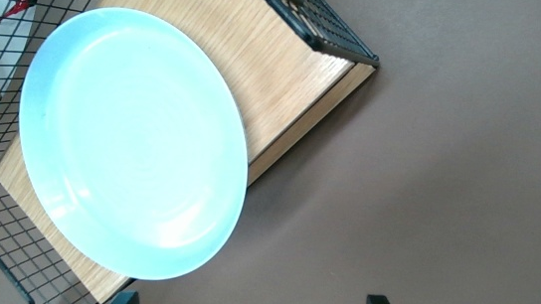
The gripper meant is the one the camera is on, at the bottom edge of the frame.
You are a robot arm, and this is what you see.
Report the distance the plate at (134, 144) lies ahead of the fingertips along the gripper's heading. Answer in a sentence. Projected onto the approach axis, the distance from the fingertips to the plate at (134, 144) comes to 4.9 inches.
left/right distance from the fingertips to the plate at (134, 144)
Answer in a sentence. The sideways correction needed to align the end effector with the plate at (134, 144) is 3.7 inches to the left.
